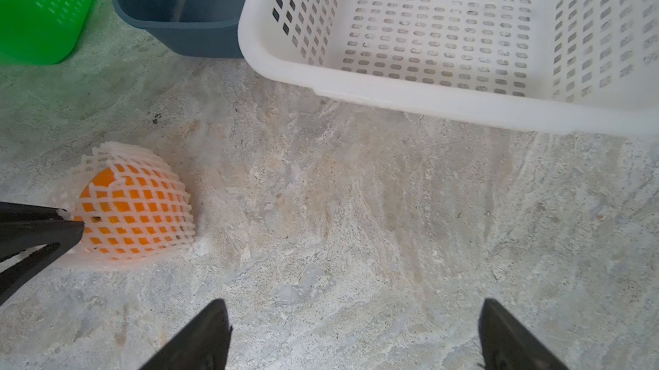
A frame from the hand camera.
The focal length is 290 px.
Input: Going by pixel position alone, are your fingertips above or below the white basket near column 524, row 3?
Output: The fingertips appear below the white basket near column 524, row 3 in the picture.
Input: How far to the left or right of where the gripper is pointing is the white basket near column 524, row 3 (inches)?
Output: 6.6 inches to the right, more or less.
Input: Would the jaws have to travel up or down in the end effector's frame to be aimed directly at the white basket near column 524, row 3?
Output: It's up.
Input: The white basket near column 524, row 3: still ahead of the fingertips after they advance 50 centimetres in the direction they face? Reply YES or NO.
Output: NO
